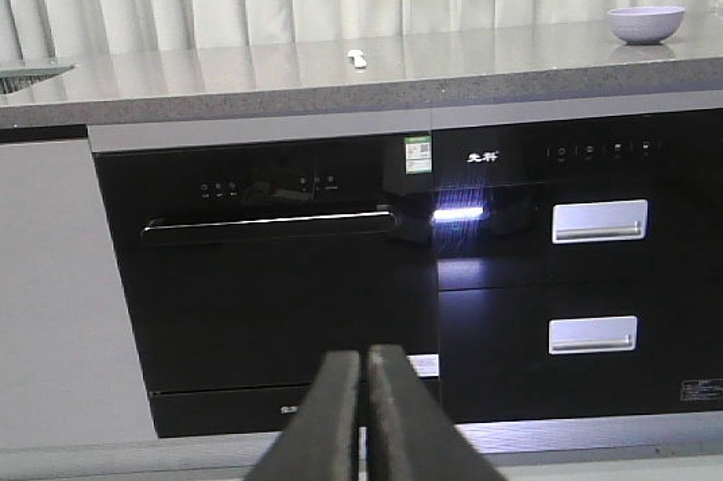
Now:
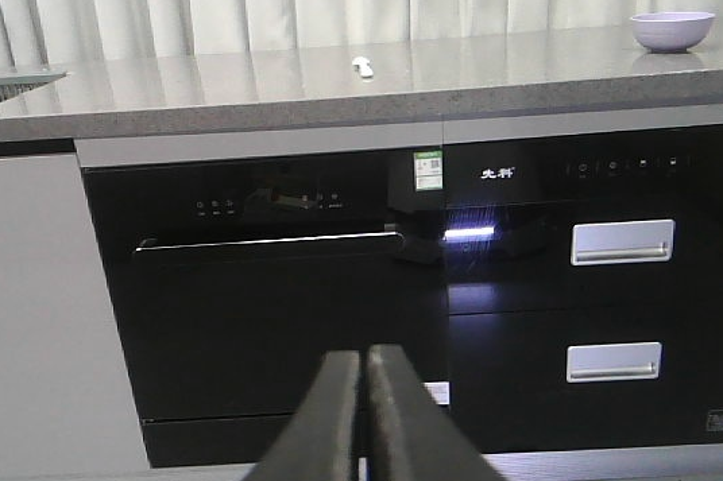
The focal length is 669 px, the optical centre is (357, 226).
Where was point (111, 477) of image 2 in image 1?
[119, 448]
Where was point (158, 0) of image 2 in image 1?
out of view
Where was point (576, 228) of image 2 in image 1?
[556, 208]
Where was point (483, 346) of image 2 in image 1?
[471, 321]
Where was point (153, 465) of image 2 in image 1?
[160, 435]
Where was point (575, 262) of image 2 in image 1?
[555, 240]
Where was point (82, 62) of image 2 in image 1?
[89, 55]
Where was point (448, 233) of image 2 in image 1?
[437, 213]
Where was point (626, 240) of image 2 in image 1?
[603, 219]
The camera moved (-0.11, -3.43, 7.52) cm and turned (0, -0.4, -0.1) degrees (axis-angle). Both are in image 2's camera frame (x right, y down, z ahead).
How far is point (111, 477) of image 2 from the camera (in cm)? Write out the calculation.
Same point in image 1: (119, 448)
Lens distortion: small
Without the rotation = (119, 448) rotated by (0, 0.4, 0.1) degrees = (124, 447)
Disparity in y = 447 - 477 = -30 px
Pixels from centre = 447 - 226 = 221 px
Depth = (focal length * move down - pixels from centre * move ahead) / disparity = (669 * (-3.43) - 221 * 7.52) / (-30) = (-2294.67 - 1661.92) / (-30) = -3956.59 / (-30) = 131.9 cm
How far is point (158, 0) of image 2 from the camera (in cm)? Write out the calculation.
Same point in image 1: out of view, so can't triangulate
Depth by eye ~ 159.7 cm
